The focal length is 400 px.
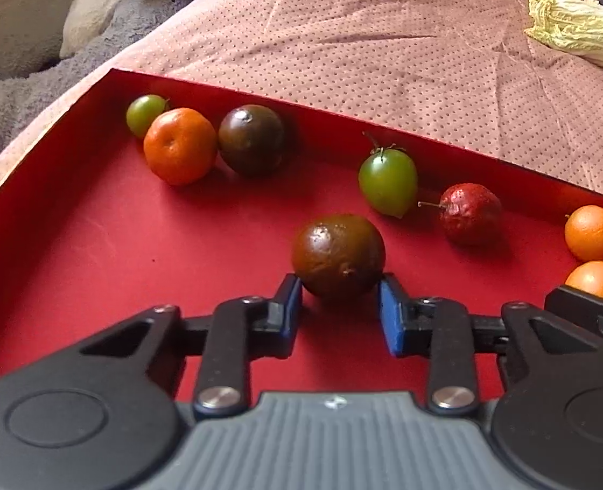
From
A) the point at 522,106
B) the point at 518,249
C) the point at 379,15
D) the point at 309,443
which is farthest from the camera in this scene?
the point at 379,15

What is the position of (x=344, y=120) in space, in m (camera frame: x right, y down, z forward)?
(0.023, -0.066, 0.206)

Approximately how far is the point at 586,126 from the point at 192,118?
1.033 ft

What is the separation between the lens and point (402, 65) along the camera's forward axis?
0.937ft

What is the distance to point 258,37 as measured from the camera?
280mm

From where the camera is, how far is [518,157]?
24.5 cm

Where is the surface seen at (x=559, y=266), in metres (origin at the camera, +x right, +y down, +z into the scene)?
(0.150, 0.017, 0.200)

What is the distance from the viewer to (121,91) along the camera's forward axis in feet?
0.726

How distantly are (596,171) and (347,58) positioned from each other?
0.216m

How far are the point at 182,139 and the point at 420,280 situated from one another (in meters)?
0.136

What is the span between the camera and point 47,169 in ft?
0.612

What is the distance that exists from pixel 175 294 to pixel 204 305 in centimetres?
1.5

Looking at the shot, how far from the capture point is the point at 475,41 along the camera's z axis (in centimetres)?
31.9

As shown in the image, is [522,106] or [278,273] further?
[522,106]

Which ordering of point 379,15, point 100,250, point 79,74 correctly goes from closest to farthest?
1. point 100,250
2. point 379,15
3. point 79,74

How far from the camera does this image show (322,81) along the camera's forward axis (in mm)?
263

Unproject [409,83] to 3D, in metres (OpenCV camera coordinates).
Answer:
(0.081, -0.121, 0.277)

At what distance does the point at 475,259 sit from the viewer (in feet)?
0.653

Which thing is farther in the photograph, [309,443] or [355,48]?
[355,48]

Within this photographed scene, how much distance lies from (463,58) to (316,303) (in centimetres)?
25.6

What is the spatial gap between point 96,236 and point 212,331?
0.127m

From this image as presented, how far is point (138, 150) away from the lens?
0.217 metres

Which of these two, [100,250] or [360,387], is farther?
[100,250]
